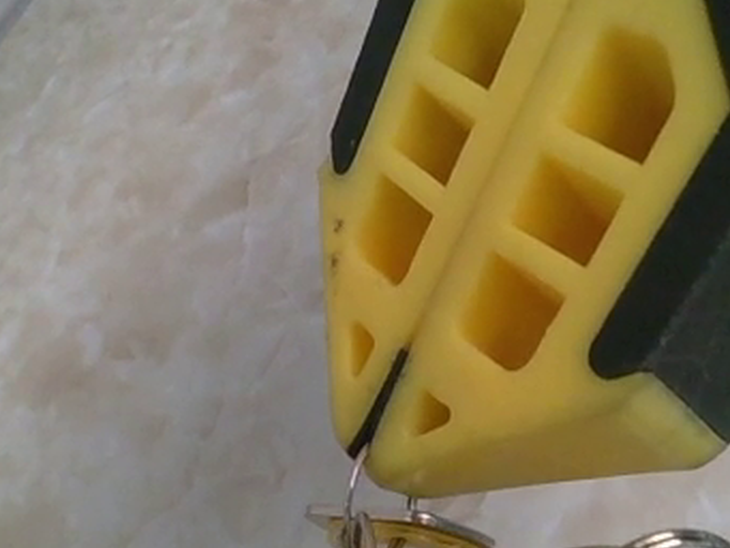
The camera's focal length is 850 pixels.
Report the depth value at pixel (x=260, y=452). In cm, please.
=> 35.8 centimeters
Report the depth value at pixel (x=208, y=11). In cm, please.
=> 52.7 centimeters
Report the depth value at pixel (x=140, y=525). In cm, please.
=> 35.9 centimeters
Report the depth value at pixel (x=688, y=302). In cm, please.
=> 7.1 centimeters
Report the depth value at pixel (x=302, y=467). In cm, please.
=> 34.8 centimeters
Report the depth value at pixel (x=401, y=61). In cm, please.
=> 9.7 centimeters
